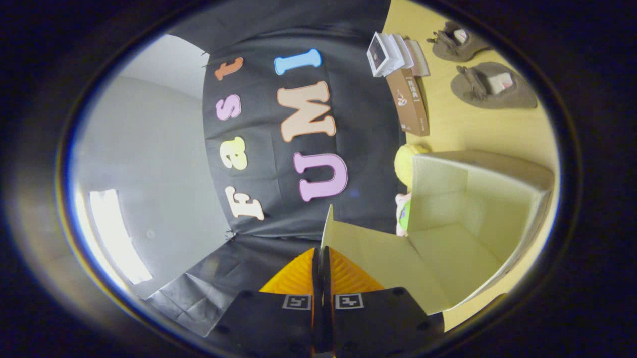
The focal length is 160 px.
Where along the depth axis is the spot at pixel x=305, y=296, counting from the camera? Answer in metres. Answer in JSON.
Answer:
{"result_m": 0.063}
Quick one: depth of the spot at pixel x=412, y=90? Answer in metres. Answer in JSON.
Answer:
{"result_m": 0.391}
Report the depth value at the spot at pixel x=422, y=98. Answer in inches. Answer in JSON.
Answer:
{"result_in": 16.3}
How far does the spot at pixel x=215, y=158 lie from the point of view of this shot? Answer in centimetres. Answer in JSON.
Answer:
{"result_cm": 102.7}
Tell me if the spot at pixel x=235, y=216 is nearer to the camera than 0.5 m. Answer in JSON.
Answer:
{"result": false}
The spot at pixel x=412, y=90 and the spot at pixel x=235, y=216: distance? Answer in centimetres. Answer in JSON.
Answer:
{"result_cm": 138.1}
